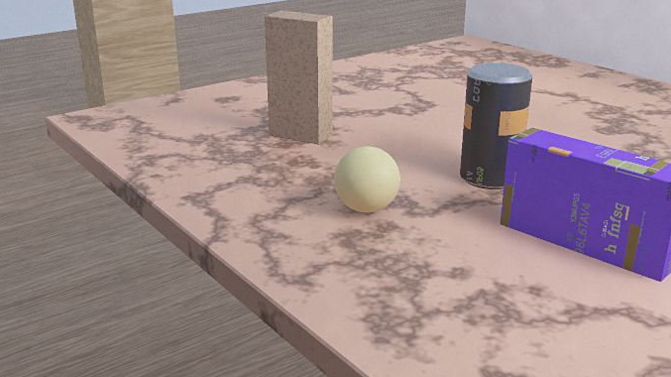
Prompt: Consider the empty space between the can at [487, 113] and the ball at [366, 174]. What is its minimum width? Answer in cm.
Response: About 9.3 centimeters

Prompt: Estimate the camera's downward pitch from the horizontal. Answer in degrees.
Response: About 24 deg

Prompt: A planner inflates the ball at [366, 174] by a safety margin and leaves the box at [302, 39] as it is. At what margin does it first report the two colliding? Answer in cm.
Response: About 15.8 centimeters

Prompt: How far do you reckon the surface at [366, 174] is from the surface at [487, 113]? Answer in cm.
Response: About 15.0 centimeters

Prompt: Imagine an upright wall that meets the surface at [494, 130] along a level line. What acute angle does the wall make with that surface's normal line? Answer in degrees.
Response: About 90 deg

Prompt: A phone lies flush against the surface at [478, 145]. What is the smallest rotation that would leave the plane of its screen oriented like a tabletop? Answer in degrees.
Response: About 90 deg

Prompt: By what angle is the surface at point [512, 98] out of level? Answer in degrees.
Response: About 90 deg

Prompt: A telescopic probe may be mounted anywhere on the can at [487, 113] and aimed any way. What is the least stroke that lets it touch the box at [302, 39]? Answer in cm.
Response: About 18.5 centimeters

